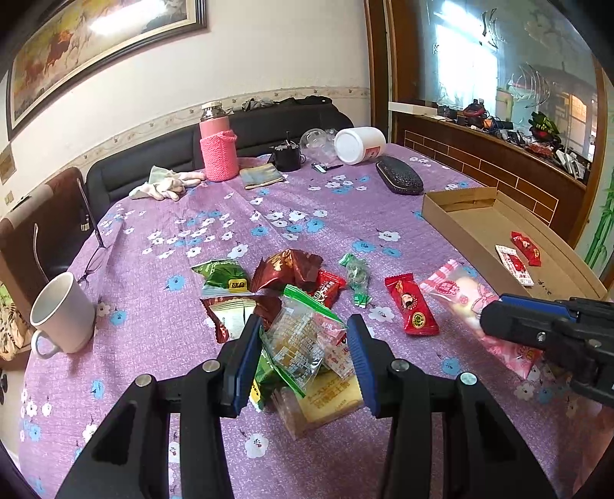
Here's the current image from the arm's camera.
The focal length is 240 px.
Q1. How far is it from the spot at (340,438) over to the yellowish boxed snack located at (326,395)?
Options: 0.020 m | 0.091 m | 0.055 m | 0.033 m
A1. 0.033 m

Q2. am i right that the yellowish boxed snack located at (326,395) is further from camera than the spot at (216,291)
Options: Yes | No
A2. No

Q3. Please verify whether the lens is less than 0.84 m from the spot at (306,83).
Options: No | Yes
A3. No

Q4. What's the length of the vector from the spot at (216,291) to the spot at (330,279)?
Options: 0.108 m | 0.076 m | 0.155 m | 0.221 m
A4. 0.108 m

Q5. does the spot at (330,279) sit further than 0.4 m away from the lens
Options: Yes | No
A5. No

